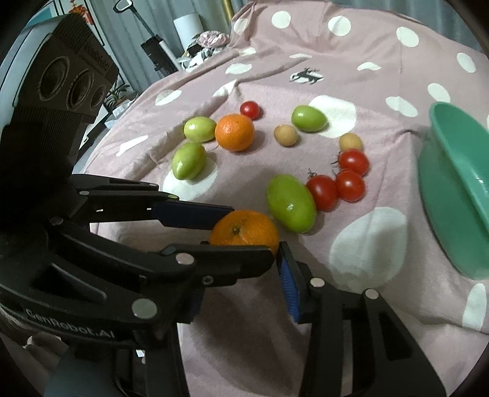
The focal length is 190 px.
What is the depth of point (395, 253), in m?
0.092
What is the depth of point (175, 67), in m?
1.084
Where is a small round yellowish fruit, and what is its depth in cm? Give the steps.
Position in the image: (286, 134)
Edges: (280, 124), (291, 145)
Span in pixels = √((291 - 280)² + (145 - 124)²) = 24 px
True span ≈ 2.7 cm
Distance = focal length · true span / span in pixels = 190 · 2.7 / 24 = 21.4 cm
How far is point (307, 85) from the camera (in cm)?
28.4
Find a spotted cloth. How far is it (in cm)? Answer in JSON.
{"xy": [374, 71], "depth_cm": 28.1}
